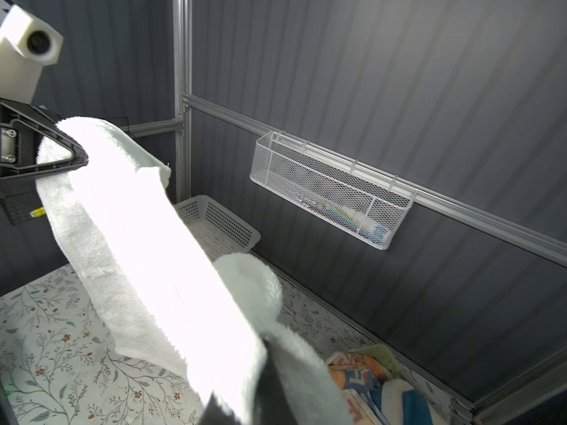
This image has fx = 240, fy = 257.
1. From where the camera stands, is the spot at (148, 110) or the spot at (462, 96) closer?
the spot at (462, 96)
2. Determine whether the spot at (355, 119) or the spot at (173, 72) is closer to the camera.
the spot at (355, 119)
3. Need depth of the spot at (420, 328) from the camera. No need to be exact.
0.74 m
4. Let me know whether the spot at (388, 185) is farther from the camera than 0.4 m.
yes
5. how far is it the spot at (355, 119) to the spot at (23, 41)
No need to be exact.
0.60 m
